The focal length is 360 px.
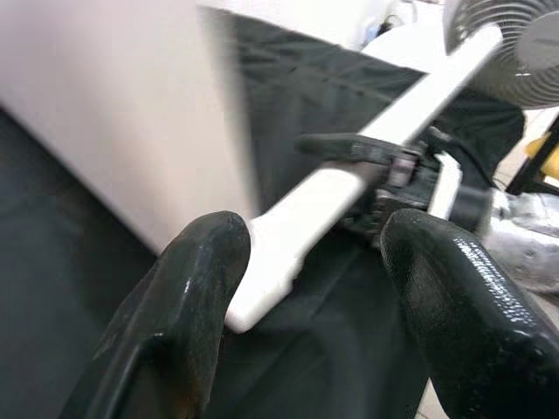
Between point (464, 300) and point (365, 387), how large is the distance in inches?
6.39

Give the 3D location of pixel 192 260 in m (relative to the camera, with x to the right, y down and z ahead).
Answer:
(-0.017, 0.010, 0.068)

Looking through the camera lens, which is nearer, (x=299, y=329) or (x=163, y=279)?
(x=163, y=279)

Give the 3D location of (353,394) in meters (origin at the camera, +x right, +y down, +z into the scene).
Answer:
(0.040, 0.103, 0.196)

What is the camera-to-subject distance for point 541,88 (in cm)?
58.1

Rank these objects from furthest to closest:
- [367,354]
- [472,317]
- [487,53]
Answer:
[487,53] > [367,354] > [472,317]

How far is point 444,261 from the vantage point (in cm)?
6.9

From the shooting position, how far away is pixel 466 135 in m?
0.403

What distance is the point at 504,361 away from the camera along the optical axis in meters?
0.055

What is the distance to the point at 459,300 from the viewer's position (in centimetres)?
6.3

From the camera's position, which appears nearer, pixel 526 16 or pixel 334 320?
pixel 334 320

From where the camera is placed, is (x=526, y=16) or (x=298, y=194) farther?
(x=526, y=16)

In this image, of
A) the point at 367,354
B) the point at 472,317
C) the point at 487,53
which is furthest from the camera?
the point at 487,53

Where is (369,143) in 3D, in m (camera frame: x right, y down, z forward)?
(0.056, -0.041, 0.226)

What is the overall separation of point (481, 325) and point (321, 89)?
438mm

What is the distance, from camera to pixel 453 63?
358mm

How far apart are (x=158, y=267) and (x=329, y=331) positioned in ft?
0.561

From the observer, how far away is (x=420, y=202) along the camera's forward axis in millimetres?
233

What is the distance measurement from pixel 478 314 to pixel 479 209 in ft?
0.660

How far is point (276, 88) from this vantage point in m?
0.464

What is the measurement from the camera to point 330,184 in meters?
0.231

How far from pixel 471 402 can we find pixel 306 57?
0.537 meters

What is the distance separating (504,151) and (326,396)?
36.2 centimetres
